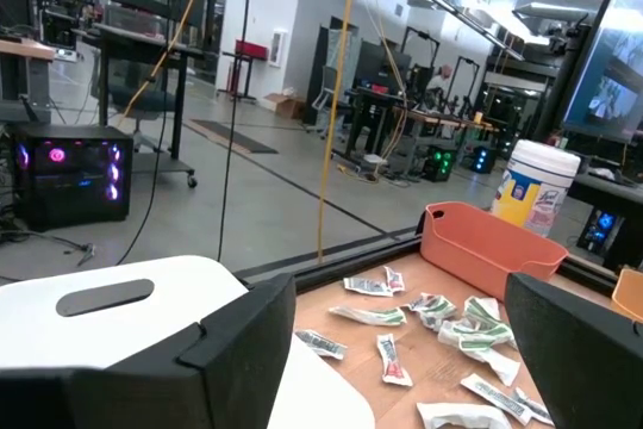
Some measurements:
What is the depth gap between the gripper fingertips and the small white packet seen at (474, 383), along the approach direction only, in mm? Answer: Something like 181 mm.
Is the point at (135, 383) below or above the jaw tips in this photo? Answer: The point at (135, 383) appears below the jaw tips in the photo.
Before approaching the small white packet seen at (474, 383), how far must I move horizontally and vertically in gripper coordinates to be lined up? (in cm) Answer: The gripper should go 9.1 cm right and 20.4 cm down.
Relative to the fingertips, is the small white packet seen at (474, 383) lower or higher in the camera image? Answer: In the camera image, the small white packet seen at (474, 383) appears lower than the fingertips.
